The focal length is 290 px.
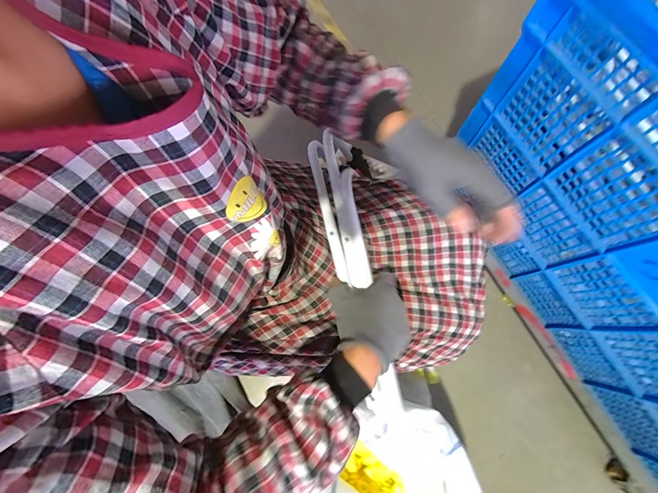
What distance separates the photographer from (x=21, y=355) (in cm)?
12.6

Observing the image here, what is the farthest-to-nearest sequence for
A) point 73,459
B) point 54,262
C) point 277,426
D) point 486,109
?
1. point 486,109
2. point 277,426
3. point 73,459
4. point 54,262

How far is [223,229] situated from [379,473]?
0.668 m

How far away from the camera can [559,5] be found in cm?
38.1

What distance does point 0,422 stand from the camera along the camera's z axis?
4.91 inches

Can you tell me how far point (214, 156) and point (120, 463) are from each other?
191 millimetres

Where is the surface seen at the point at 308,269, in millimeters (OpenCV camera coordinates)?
(-28, 32, 398)

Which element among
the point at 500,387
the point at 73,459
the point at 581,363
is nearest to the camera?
the point at 73,459

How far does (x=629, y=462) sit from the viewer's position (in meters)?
0.656

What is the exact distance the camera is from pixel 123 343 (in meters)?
0.174

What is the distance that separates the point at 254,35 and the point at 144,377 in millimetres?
314

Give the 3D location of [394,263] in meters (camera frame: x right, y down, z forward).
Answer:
(0.099, 0.025, 0.437)

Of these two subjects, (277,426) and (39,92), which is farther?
(277,426)

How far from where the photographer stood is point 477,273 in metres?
0.434

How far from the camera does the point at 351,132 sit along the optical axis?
1.094 feet

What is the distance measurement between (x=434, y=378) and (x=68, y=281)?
76.6 cm

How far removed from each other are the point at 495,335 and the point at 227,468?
819 mm

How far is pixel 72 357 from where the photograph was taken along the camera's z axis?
141 millimetres

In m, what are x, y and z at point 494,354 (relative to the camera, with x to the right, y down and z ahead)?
(0.470, 0.306, 0.817)

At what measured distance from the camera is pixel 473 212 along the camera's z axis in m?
0.286

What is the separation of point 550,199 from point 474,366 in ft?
1.706

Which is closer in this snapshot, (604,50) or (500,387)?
(604,50)
